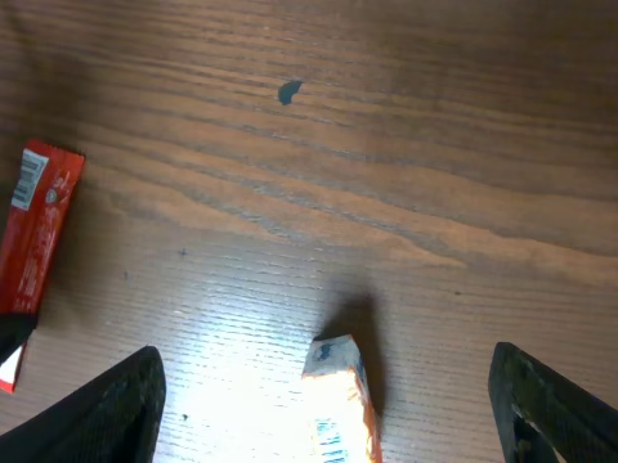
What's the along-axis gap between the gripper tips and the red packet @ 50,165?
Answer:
Counting only the direction the gripper points, the red packet @ 50,165 is ahead of the jaw tips by 16.8 centimeters.
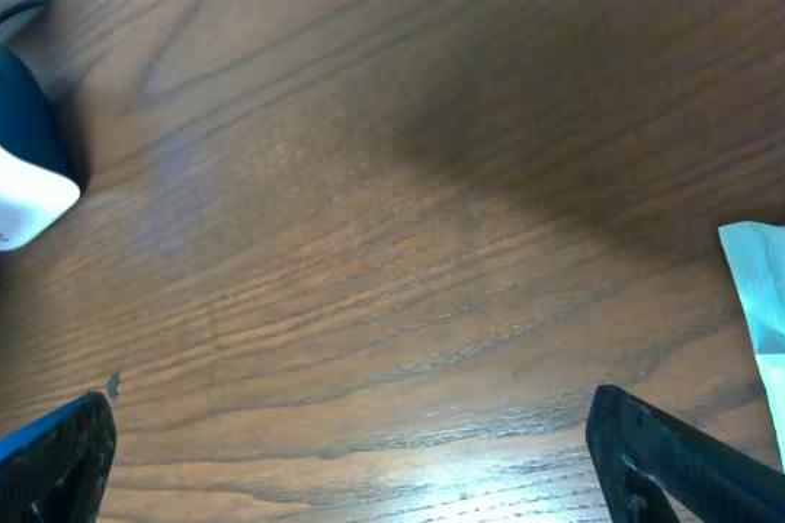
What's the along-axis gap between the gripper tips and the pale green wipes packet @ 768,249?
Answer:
Counting only the direction the gripper points, the pale green wipes packet @ 768,249 is ahead of the jaw tips by 6.5 centimeters.
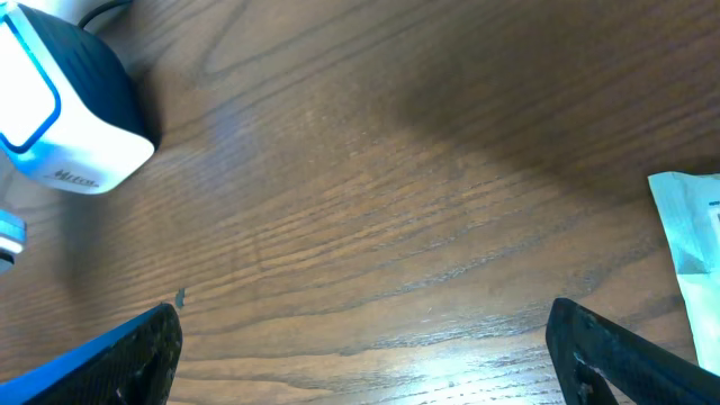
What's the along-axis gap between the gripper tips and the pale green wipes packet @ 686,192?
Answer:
Counting only the direction the gripper points, the pale green wipes packet @ 686,192 is ahead of the jaw tips by 6.5 centimeters.
